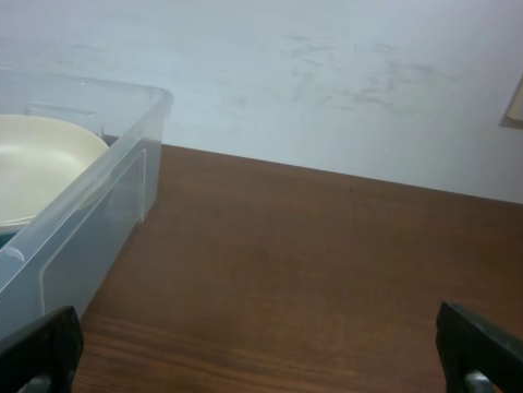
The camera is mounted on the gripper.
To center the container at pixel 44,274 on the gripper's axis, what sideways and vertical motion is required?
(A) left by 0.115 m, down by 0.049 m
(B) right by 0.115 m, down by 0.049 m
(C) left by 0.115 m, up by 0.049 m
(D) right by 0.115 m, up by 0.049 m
A
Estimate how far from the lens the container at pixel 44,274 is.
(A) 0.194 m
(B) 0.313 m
A
